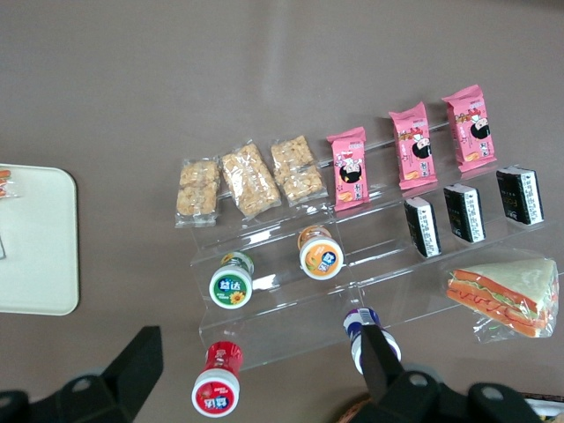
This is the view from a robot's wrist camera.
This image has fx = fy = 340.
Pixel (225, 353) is 176 millimetres above the table.
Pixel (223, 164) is 21 millimetres above the table.
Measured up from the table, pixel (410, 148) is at 69 millimetres.
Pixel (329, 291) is 17 millimetres above the table.
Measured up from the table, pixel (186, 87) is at 0 millimetres.
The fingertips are 441 millimetres off the table.
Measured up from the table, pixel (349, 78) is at 0 millimetres.
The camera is 585 millimetres above the table.
